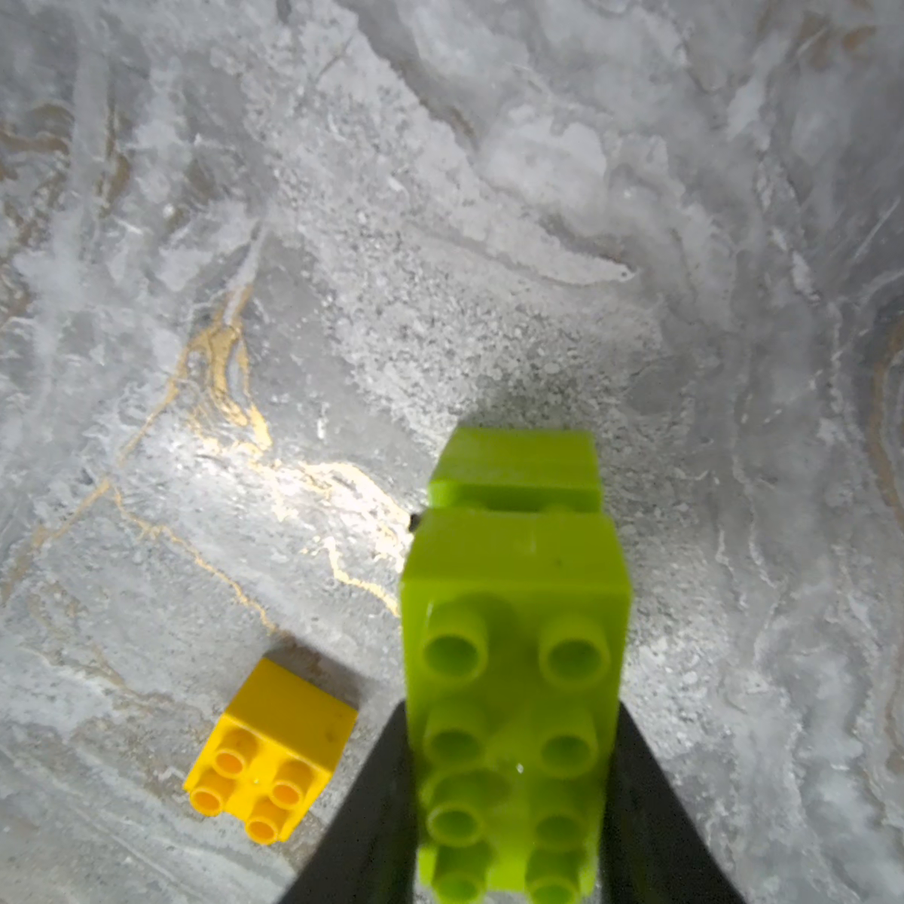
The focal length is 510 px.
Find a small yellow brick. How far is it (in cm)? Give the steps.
Pixel: (270, 751)
Edges: (216, 725), (325, 787)
Size in the image = √((325 - 216)² + (787 - 725)²) = 125 px
Physical size ≈ 3.1 cm
Distance = focal length × physical size / size in the image = 510 × 3.1 / 125 = 12.6 cm
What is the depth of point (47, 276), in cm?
11.1
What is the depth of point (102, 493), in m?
0.128
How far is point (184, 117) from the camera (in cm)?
9.9
